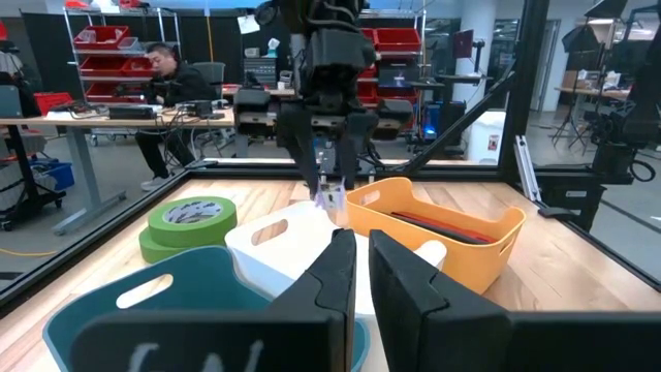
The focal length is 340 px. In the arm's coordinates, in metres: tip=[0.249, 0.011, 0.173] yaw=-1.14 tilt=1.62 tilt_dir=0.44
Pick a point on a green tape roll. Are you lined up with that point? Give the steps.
Green tape roll: at (191, 222)
Spot straight below the gripper: below the picture
Gap right in the picture ≈ -0.201 m
Gap up in the picture ≈ 0.314 m
Picture right, in the arm's axes = (cos(yaw), sin(yaw)) = (cos(-1.14), sin(-1.14)) = (0.418, -0.909)
Picture up, in the arm's axes = (-sin(yaw), cos(yaw)) = (0.909, 0.418)
Move = gap right * picture right + gap up * picture up = -0.201 * (0.418, -0.909) + 0.314 * (0.909, 0.418) = (0.201, 0.314) m
New position = tip + move = (0.249, 0.011) + (0.201, 0.314) = (0.450, 0.325) m
Distance to move = sqrt(0.201^2 + 0.314^2) = 0.373 m
Lined up (within 0.02 m)? 0.373 >= 0.02, so no
